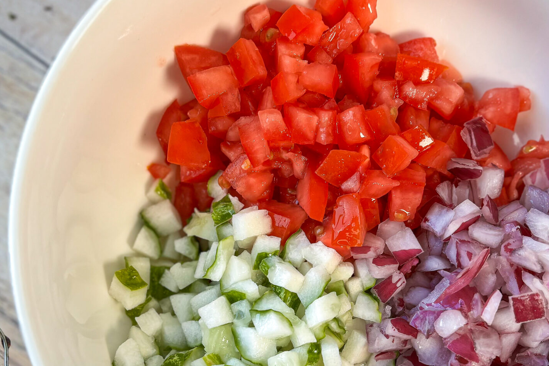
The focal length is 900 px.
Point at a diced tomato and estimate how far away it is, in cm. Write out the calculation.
Position in the image: (313, 195)
Edges: (308, 163), (317, 220)
Apparent span = √((317 - 308)² + (220 - 163)²) = 58 px
Real span ≈ 2.1 cm
Distance = focal length × real span / apparent span = 900 × 2.1 / 58 = 32.6 cm
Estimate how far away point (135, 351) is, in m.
0.324
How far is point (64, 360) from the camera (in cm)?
30.2
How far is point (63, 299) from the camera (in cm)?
30.9
